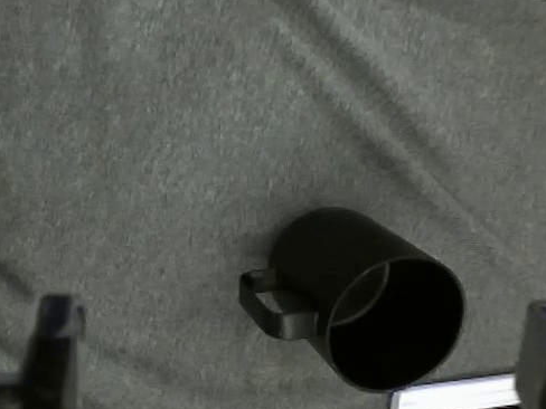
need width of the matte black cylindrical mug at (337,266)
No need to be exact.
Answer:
Something like 8 centimetres.
